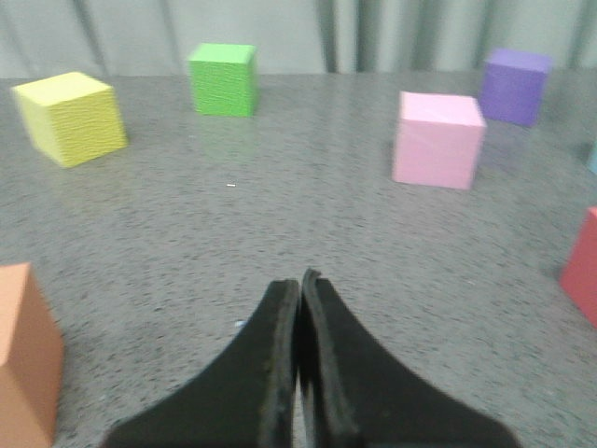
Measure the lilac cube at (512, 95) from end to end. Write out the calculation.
Real size ~ 7.7 cm
Opposite edges: (507, 121), (521, 51)
Size in the image = sqrt((521 - 507)**2 + (121 - 51)**2) = 71 px
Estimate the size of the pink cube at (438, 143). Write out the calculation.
Real size ~ 7.9 cm
Opposite edges: (434, 185), (444, 96)
Size in the image = sqrt((444 - 434)**2 + (185 - 96)**2) = 90 px
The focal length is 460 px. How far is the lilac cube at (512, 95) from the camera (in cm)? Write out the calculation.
Distance = focal length * real size / size in the image = 460 * 7.7 / 71 = 49.9 cm
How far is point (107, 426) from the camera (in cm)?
21.7
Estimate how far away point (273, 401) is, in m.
0.065
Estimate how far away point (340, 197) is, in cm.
37.9
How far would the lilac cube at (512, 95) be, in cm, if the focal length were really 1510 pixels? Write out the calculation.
Distance = focal length * real size / size in the image = 1510 * 7.7 / 71 = 163.8 cm
